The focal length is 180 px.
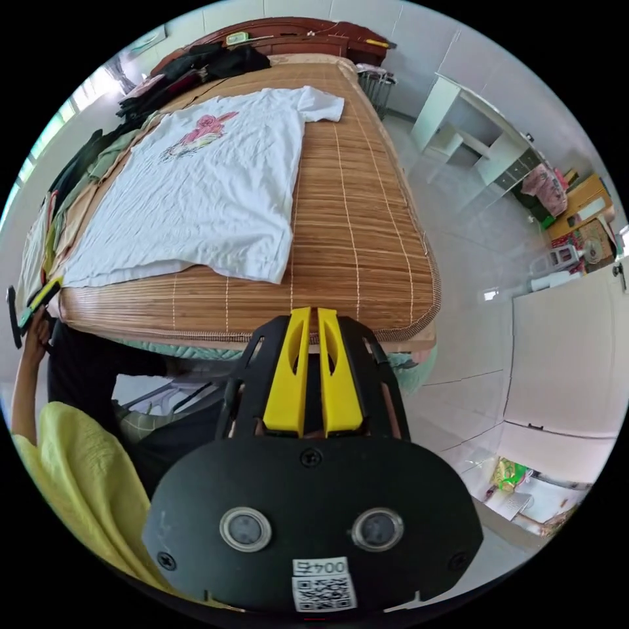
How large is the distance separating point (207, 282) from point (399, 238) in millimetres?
247

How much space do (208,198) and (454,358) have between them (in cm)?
119.8

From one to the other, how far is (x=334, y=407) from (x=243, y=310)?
15.3 centimetres

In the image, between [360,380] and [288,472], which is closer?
[288,472]

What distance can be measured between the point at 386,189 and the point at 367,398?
31.5cm

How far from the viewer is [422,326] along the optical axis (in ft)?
0.66

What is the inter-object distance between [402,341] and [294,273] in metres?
0.15

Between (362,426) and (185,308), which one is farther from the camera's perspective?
(185,308)

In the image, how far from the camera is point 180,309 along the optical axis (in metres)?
0.18

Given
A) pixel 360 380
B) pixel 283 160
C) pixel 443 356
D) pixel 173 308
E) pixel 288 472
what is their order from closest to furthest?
pixel 288 472 < pixel 360 380 < pixel 173 308 < pixel 283 160 < pixel 443 356

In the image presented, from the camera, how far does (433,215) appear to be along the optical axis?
965 mm

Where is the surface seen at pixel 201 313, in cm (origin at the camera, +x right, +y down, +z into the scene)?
(-13.0, -0.7, 18.2)

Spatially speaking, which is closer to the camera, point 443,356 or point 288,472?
point 288,472

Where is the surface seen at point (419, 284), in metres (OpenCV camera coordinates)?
(0.125, -0.044, 0.201)

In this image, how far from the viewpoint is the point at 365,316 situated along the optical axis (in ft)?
0.63

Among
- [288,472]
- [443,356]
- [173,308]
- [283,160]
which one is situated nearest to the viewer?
[288,472]

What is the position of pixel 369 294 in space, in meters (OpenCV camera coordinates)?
(0.057, -0.028, 0.195)

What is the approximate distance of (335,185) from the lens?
0.781ft

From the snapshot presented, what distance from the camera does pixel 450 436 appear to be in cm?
75.9

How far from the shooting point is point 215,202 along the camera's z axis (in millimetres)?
222

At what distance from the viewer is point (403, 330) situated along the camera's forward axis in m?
0.20

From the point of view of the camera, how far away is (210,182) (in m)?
0.23

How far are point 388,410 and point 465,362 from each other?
1.16 meters
